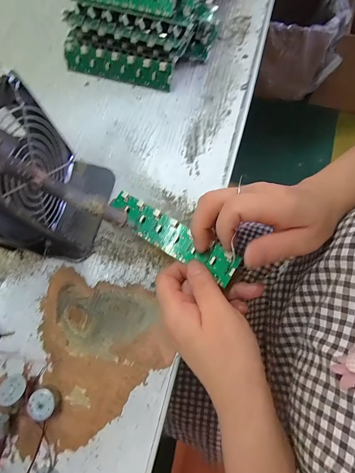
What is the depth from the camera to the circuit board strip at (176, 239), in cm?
25.8
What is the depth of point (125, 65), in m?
0.33
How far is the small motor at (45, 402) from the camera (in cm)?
24.4
